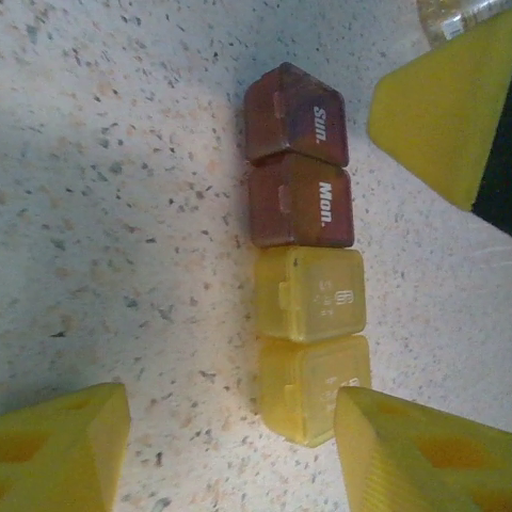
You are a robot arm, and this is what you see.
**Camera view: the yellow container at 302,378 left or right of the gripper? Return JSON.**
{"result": "right"}

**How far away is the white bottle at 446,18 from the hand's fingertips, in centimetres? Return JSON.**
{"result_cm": 31.5}

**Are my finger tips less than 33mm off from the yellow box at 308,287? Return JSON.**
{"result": false}

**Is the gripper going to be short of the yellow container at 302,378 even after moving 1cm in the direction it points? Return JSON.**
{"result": true}

